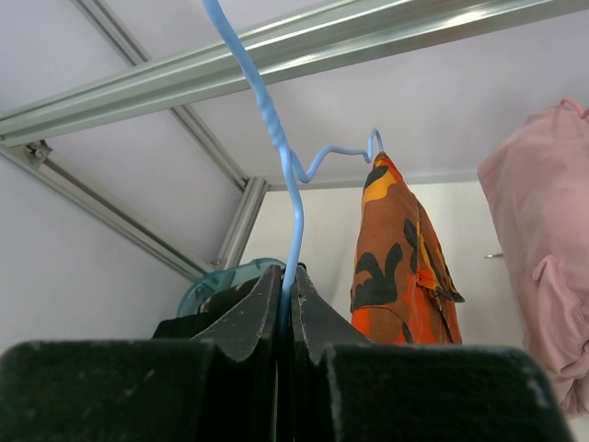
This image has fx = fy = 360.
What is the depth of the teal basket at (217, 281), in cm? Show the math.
True span: about 20.7 cm
Opposite edges: (179, 305), (270, 258)
Span in pixels = sqrt((270 - 179)^2 + (305 - 258)^2) = 102 px
Distance from the camera = focal length * true span / span in pixels = 360 * 20.7 / 102 = 73.1 cm
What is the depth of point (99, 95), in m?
0.319
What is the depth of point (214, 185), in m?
0.856
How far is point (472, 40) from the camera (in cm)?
48.8
